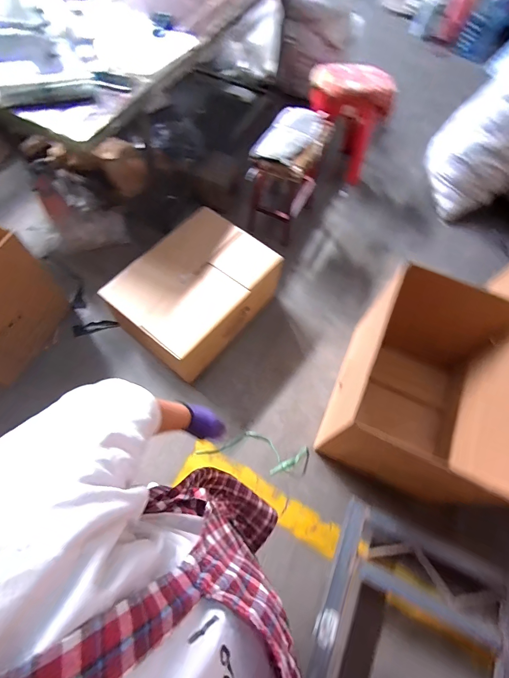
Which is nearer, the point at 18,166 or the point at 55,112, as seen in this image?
the point at 55,112

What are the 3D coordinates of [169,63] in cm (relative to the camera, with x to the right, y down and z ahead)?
(-35.8, -114.6, 137.8)

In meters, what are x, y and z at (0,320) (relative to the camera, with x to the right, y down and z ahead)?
(-0.997, -0.070, 1.255)

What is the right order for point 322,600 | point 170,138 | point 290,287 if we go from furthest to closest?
point 170,138 > point 290,287 > point 322,600

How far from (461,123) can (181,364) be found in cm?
218.2

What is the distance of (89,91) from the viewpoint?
1190 mm

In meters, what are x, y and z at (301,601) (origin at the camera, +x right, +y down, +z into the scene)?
(0.160, 0.901, 1.125)

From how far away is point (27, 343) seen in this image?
1.43 m

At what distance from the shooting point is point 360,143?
2095mm

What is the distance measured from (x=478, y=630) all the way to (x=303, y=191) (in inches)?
76.99

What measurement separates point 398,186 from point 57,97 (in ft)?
6.99

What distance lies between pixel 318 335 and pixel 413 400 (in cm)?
50.8

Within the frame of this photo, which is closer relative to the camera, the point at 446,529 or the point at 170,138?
the point at 446,529

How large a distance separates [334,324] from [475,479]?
0.83 meters

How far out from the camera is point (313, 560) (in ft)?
3.91

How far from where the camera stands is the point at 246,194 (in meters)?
1.81

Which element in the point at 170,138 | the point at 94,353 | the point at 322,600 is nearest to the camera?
the point at 322,600

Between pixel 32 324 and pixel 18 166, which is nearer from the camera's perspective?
pixel 32 324

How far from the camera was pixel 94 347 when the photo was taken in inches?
54.36

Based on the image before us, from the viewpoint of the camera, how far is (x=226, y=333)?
57.00 inches

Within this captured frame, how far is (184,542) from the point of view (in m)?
0.28

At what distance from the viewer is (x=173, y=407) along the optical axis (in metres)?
0.55

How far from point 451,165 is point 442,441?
1743mm
